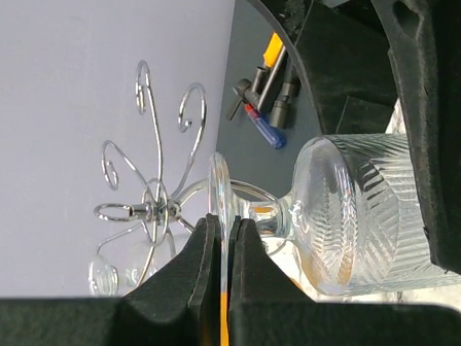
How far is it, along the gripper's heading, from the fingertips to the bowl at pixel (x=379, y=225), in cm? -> The axial distance from the jaws to the bowl at pixel (x=379, y=225) is 0.9 cm.
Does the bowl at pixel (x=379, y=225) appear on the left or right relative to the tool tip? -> The lateral correction needed for the bowl at pixel (x=379, y=225) is to the right.
